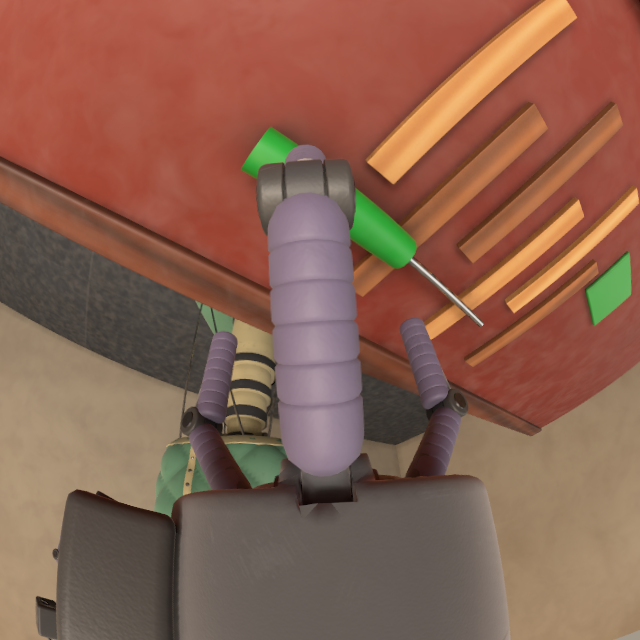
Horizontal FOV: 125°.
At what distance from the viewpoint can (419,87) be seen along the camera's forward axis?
0.150m

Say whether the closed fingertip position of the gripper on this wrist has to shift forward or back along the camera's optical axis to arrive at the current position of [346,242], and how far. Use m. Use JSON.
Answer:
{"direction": "back", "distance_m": 0.087}

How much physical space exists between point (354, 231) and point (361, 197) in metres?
0.025

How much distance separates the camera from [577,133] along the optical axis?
153mm

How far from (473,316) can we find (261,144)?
0.835ft

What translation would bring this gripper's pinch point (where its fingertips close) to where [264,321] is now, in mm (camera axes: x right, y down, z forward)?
(-55, 16, 168)

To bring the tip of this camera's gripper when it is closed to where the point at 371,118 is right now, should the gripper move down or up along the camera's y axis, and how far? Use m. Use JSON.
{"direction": "up", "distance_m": 0.127}

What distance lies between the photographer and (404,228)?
0.229 m

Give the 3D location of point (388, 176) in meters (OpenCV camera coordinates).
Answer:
(0.051, -0.107, 0.196)

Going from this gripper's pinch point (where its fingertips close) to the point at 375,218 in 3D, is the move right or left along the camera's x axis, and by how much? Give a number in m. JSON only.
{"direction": "right", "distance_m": 0.041}

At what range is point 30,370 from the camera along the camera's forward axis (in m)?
1.106

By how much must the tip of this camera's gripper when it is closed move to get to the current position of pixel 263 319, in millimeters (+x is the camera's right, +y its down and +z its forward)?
(-56, 14, 166)

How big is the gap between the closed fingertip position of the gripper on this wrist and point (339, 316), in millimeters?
91

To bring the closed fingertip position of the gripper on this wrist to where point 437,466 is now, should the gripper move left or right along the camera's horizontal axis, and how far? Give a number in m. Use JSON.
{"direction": "right", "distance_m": 0.043}

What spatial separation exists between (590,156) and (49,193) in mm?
500

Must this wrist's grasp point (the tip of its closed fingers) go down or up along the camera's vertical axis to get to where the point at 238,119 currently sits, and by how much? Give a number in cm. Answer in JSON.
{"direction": "up", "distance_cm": 12.5}

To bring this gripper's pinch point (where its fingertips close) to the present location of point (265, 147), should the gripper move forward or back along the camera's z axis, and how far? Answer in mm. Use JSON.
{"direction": "forward", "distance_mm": 23}

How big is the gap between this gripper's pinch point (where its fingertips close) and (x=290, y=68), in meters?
0.152

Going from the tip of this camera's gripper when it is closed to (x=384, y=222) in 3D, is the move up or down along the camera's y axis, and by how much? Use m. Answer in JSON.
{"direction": "up", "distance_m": 0.056}

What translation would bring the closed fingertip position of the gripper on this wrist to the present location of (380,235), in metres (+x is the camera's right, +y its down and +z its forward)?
(0.046, -0.046, 0.069)
